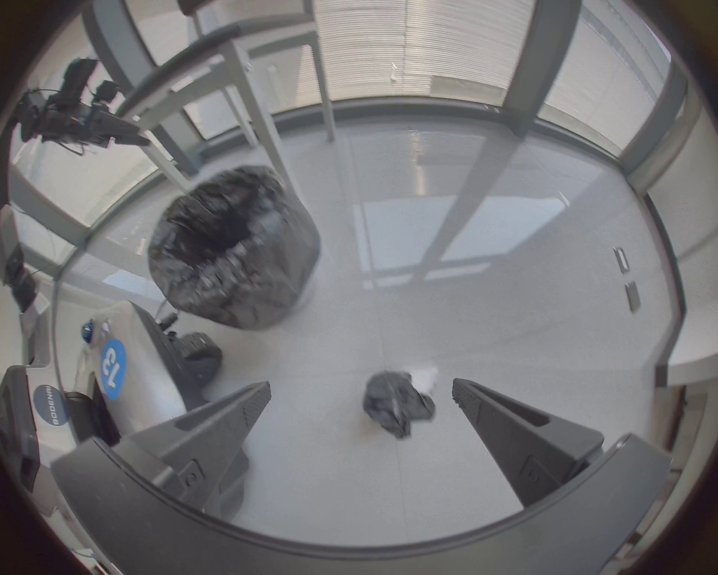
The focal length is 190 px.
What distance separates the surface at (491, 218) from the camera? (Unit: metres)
0.467m
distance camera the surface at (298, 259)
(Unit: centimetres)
24.3cm
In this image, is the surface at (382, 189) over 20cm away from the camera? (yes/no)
Yes
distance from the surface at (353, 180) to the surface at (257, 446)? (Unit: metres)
0.742m
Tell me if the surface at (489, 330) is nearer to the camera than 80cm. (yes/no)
Yes
